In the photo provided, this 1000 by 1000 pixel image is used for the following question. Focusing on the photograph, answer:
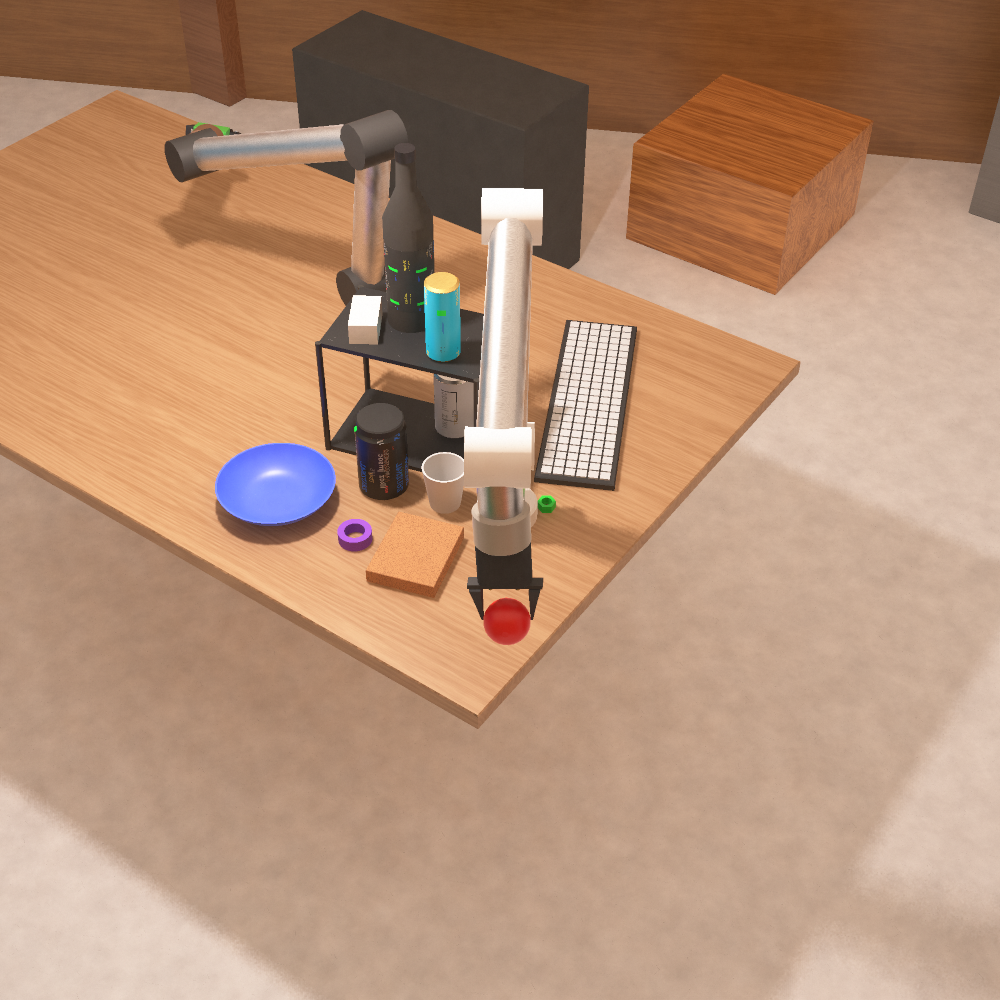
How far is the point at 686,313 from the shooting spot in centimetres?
396.8

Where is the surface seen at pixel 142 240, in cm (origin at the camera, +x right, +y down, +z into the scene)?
(-70.3, -51.0, 281.8)

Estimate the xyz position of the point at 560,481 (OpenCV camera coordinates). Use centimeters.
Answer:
(9.7, -3.0, 230.1)

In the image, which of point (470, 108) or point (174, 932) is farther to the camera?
point (470, 108)

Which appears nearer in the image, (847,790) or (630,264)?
(847,790)

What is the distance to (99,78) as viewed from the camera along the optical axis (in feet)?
16.062

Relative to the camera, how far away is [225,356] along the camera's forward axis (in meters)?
2.548

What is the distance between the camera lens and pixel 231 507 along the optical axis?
2.235 metres

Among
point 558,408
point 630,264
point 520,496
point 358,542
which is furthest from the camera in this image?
point 630,264

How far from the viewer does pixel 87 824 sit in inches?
107.81

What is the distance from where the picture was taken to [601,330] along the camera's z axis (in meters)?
2.586

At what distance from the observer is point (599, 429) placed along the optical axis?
2.384 m

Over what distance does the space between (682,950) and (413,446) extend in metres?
1.026

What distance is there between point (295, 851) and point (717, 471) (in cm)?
141.4

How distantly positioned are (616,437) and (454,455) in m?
0.296

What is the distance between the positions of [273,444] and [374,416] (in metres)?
0.208

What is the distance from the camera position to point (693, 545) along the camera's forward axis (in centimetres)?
330.4
